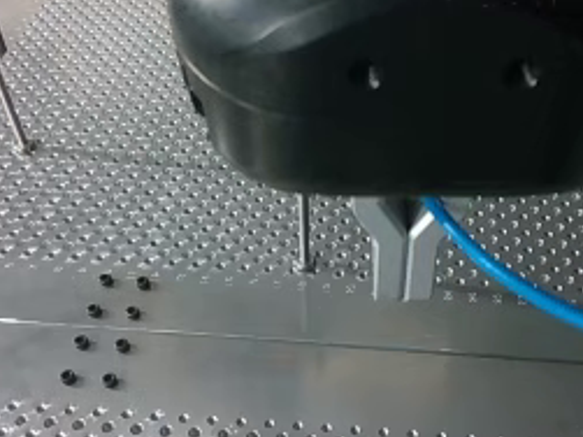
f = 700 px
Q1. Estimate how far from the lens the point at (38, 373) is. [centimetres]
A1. 53.0 centimetres

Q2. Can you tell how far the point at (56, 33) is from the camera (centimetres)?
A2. 84.9 centimetres

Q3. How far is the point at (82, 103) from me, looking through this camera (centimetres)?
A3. 75.4 centimetres

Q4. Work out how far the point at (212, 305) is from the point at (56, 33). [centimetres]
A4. 44.9 centimetres

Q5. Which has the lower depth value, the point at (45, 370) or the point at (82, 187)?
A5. The point at (45, 370)

